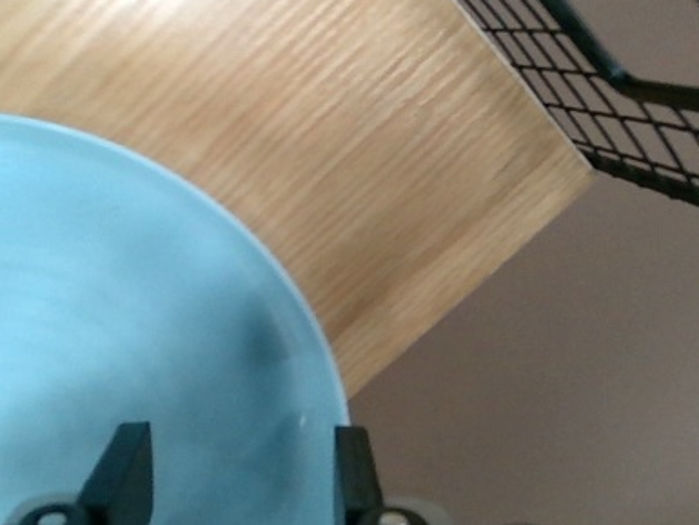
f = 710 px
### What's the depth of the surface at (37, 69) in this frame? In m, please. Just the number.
0.165

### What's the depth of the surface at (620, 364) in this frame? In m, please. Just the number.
0.400

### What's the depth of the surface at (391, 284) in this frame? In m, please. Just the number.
0.195

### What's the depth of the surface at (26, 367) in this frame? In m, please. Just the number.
0.180

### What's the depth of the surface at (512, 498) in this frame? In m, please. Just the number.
0.417

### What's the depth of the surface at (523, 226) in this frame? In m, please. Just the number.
0.195

